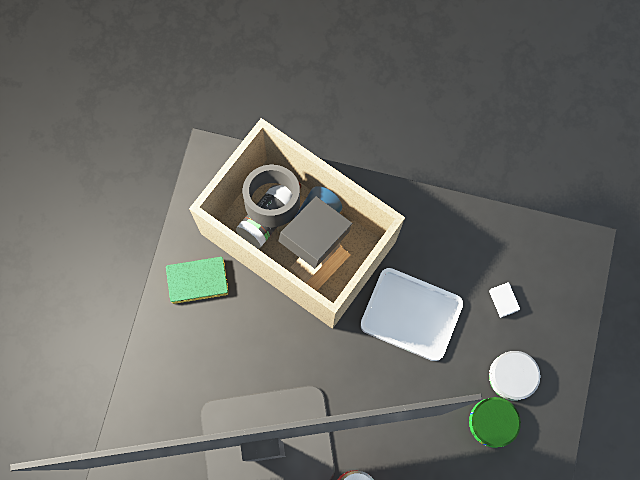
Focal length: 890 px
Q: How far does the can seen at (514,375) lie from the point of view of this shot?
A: 1.57 metres
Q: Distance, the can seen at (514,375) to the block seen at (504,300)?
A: 0.14 metres
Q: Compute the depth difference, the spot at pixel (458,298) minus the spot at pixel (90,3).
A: -1.09 metres
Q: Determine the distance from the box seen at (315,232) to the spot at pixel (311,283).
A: 0.11 metres
